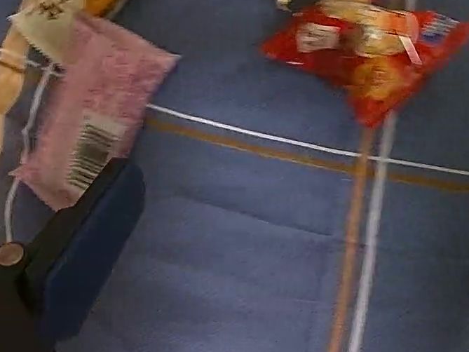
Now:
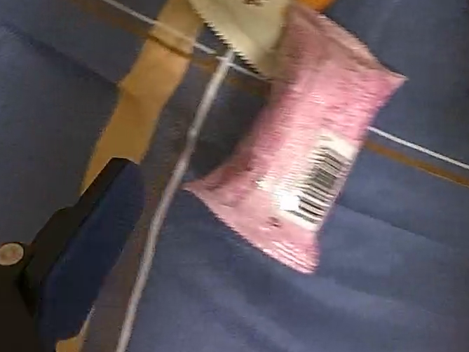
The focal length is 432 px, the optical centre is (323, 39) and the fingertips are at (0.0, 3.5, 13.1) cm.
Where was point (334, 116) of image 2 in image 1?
[94, 97]
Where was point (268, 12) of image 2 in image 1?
[63, 23]
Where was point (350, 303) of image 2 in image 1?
[158, 275]
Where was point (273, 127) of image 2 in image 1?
[51, 115]
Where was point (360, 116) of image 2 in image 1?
[119, 94]
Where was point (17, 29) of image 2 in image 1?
out of view
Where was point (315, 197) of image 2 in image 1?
[87, 169]
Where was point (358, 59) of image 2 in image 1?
[119, 46]
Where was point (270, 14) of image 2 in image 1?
[65, 24]
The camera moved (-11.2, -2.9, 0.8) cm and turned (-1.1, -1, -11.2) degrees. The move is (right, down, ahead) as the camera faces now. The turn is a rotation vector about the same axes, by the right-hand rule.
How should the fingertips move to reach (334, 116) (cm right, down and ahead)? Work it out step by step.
In image 1: (94, 97)
Lens distortion: too large to triangulate
Depth ≈ 17.6 cm
Right of the camera = (x − centre x) × depth ÷ focal length = (334 − 323) × 17.6 ÷ 432 = 0.4 cm
Down from the camera = (y − centre y) × depth ÷ focal length = (116 − 39) × 17.6 ÷ 432 = 3.1 cm
Offset = (right, down, depth) − fingertips = (0.4, 3.1, 17.6) − (0.0, 3.5, 13.1) = (0.4, -0.4, 4.5) cm
Between the fingers? no
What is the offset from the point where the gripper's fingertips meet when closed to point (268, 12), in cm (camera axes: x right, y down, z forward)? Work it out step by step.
In image 1: (63, 23)
Lens distortion: too large to triangulate
Depth ≈ 20.7 cm
Right of the camera = (x − centre x) × depth ÷ focal length = (268 − 323) × 20.7 ÷ 432 = -2.6 cm
Down from the camera = (y − centre y) × depth ÷ focal length = (12 − 39) × 20.7 ÷ 432 = -1.3 cm
Offset = (right, down, depth) − fingertips = (-2.6, -1.3, 20.7) − (0.0, 3.5, 13.1) = (-2.6, -4.8, 7.6) cm
Between the fingers? no
